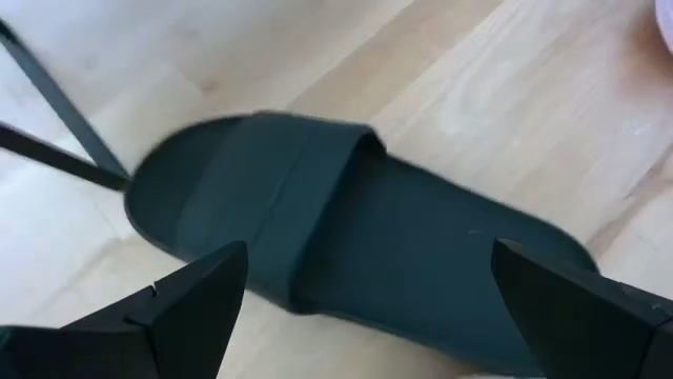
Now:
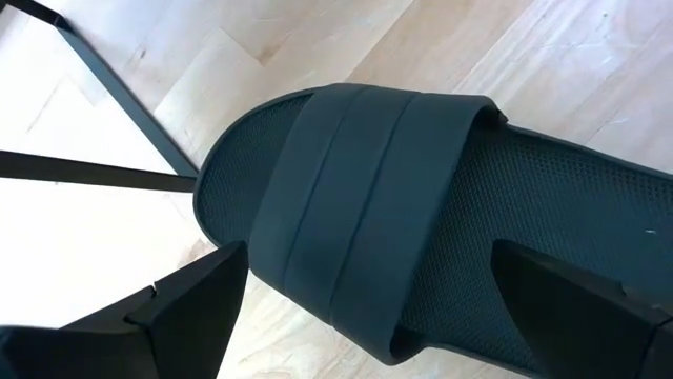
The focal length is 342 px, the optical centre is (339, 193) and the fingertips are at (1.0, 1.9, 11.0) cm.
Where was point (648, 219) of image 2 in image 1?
[472, 224]
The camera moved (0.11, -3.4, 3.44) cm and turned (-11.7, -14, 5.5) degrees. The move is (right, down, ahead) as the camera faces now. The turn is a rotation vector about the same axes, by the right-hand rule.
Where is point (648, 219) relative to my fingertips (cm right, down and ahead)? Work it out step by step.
Same point in image 1: (472, 224)
Lens distortion: small
With the camera's turn undone = (472, 224) rotated by (11.7, 14, -5.5) degrees = (581, 134)
Disparity in y = 134 - 219 = -85 px
Pixels from centre = 134 - 193 = -59 px
Depth = (focal length * move down - pixels from centre * move ahead) / disparity = (342 * (-3.4) - (-59) * 3.44) / (-85) = (-1162.8 - (-202.96)) / (-85) = -959.84 / (-85) = 11.3 cm
Right of the camera ≈ 10.4 cm
Down from the camera ≈ 0.9 cm
Offset = (right, down, depth) - fingertips = (10.4, 0.9, 11.3) - (1.0, 1.9, 11.0) = (9.4, -1.0, 0.3) cm
Between the fingers? no
